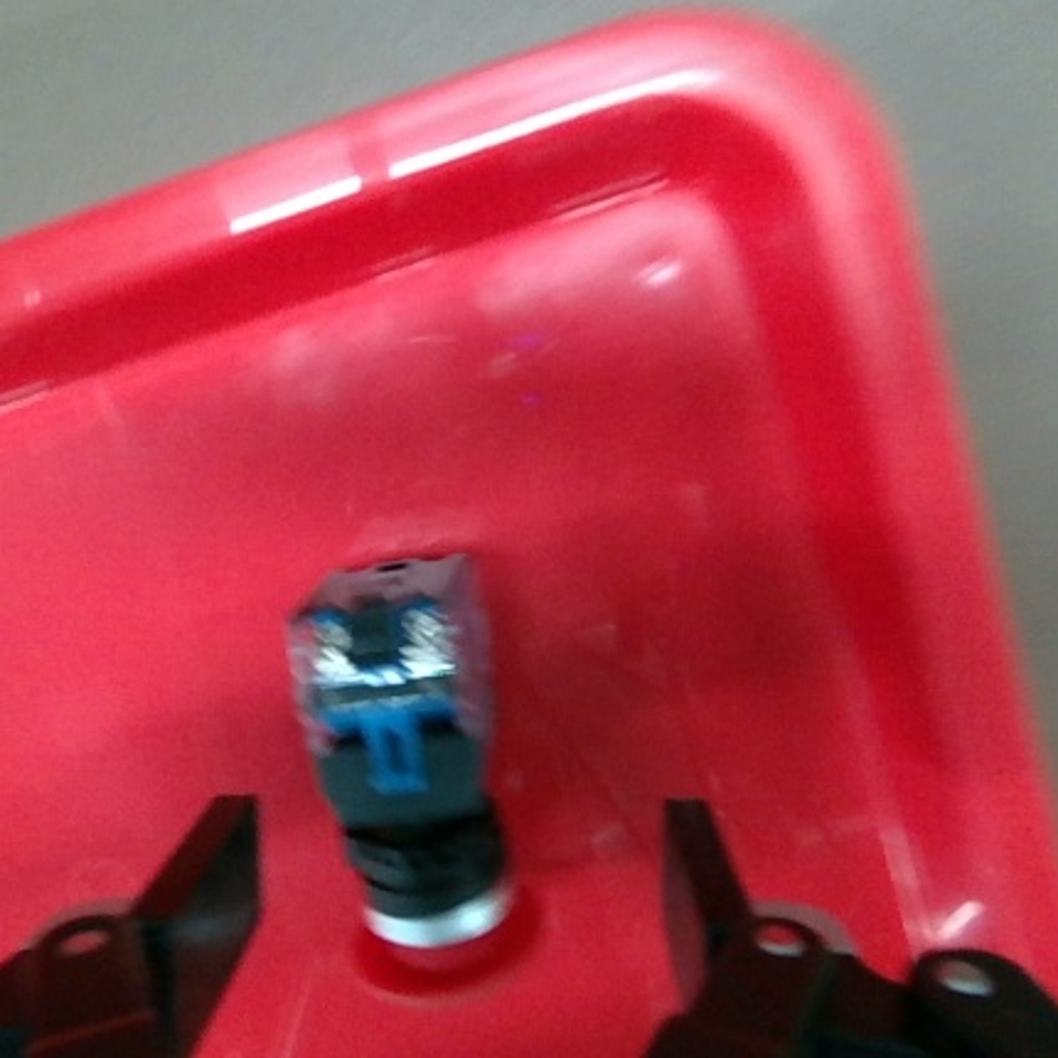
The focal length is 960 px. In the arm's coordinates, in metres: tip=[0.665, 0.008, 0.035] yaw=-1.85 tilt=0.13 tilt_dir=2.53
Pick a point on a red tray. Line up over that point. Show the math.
Red tray: pixel (574, 313)
Going straight down, the gripper lands at: (464, 809)
Offset right in the image ≈ 0.022 m
Offset up in the image ≈ 0.086 m
Image right, in the arm's axes = (cos(yaw), sin(yaw)) = (cos(-1.85), sin(-1.85)) = (-0.276, -0.961)
Image up, in the arm's axes = (-sin(yaw), cos(yaw)) = (0.961, -0.276)
Move = offset right × image right + offset up × image up = 0.022 × (-0.276, -0.961) + 0.086 × (0.961, -0.276) = (0.077, -0.045) m
Target = tip + move = (0.665, 0.008) + (0.077, -0.045) = (0.742, -0.037) m
Length of the move = √(0.077² + (-0.045)²) = 0.089 m
Lined up already (within 0.02 m)? 0.089 ≥ 0.02, so no
